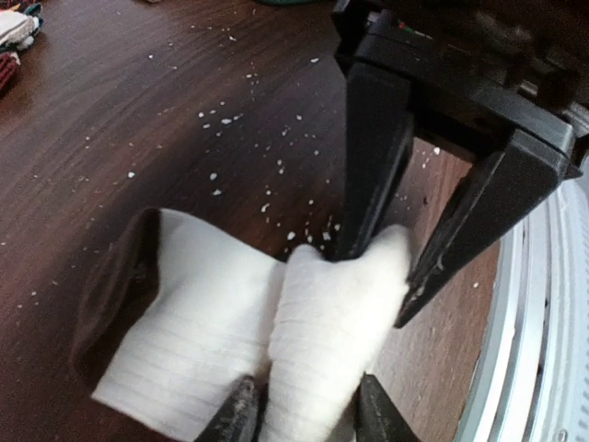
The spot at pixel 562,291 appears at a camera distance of 7 in.
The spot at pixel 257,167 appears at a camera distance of 6 in.
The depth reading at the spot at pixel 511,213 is 3 in.
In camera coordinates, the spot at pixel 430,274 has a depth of 4 in.
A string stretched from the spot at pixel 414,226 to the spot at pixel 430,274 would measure 3 in.
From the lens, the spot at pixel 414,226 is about 6 in away.
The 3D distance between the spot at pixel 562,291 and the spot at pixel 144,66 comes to 13 in.
